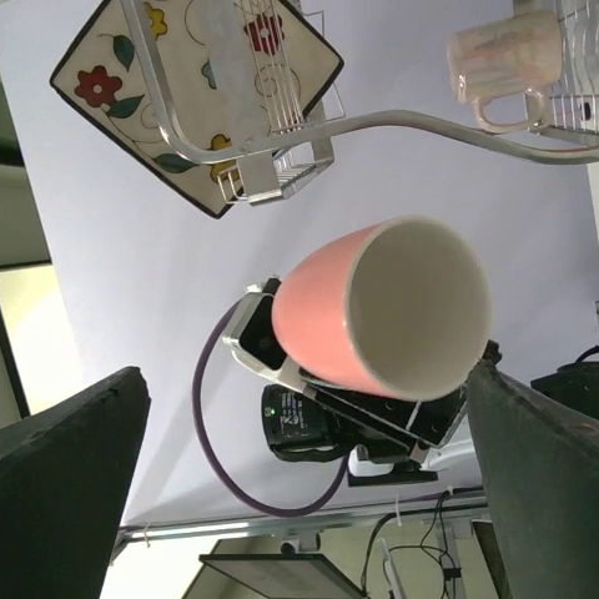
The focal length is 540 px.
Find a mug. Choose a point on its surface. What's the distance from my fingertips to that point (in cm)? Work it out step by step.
Where the fingertips would meet: at (308, 368), depth ≈ 14.9 cm
Mug: at (383, 305), depth ≈ 27.2 cm
Ahead = object depth - fingertip depth = 27.2 - 14.9 = 12.3 cm
Right of the fingertips ≈ 3.7 cm
Down from the fingertips ≈ -1.7 cm
Distance = sqrt(ahead^2 + right^2 + down^2) = sqrt(12.3^2 + 3.7^2 + (-1.7)^2) = 13.0 cm
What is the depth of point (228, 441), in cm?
99.6
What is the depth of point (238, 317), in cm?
36.1
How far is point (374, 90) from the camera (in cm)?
83.1
